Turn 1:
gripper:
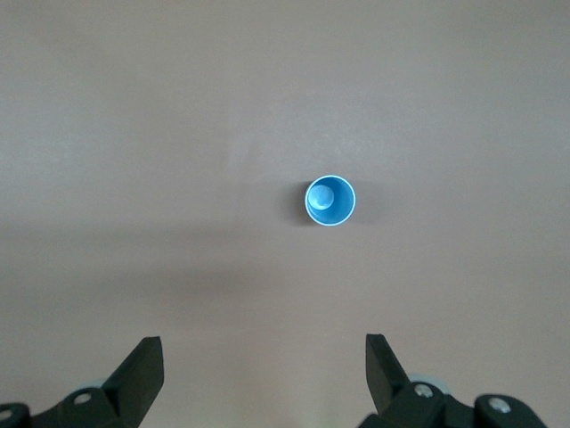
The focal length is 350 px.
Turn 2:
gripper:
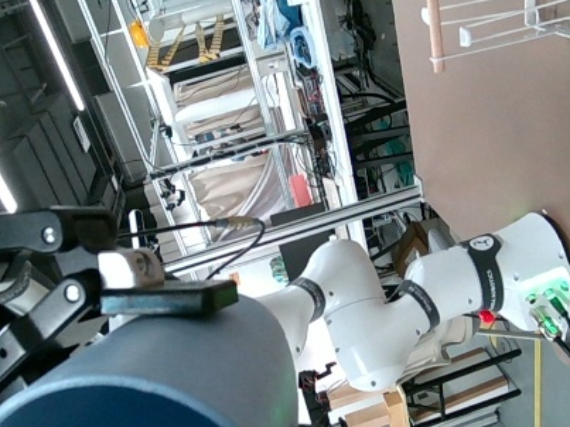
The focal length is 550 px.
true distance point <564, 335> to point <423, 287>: 25.1cm
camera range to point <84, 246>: 20.9cm
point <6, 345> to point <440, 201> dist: 133.5cm
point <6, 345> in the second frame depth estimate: 20.6cm
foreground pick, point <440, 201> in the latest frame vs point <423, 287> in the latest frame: Point <423, 287> in the latest frame
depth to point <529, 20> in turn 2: 76.5cm
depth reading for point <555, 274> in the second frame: 81.4cm
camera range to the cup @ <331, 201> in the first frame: 63.3cm
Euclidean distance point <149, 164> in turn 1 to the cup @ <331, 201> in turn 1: 33.7cm
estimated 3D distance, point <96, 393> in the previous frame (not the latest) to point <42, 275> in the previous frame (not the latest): 66.9cm
